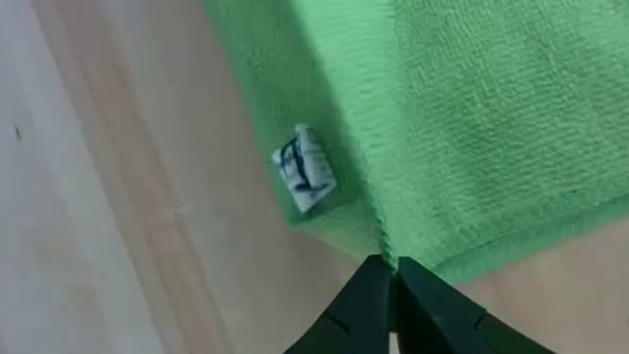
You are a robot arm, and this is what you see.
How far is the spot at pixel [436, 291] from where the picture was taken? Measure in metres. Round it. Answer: 0.08 metres
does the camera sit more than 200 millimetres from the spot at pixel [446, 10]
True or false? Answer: false
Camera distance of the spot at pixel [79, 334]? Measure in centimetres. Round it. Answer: 17 centimetres
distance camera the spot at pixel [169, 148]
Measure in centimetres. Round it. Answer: 17 centimetres
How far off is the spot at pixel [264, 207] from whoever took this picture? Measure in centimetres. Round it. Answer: 15 centimetres
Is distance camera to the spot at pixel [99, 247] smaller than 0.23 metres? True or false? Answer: true
